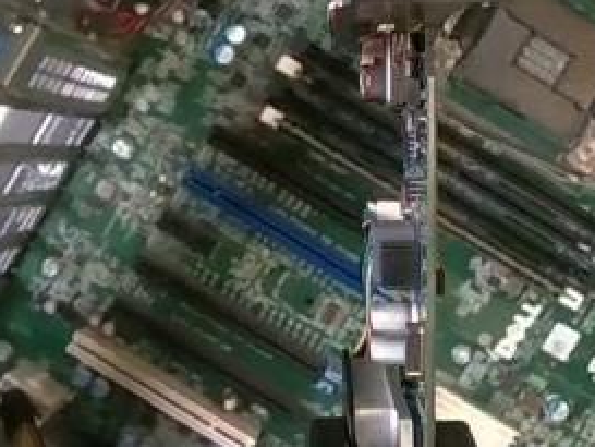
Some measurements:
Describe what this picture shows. A circuit card is seen edge-on in front of a green computer board with blue, black and cream slots.
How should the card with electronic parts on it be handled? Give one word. Gently
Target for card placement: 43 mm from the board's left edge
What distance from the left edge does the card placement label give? The label gives 43 mm.
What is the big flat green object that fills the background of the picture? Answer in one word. Motherboard
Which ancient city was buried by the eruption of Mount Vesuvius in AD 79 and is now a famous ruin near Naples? Pompeii was buried by the eruption of Mount Vesuvius in AD 79.
What's the depth to the gpu seen at <395, 282> in cm? A rough figure will do. Write numbers in words. fifteen centimetres
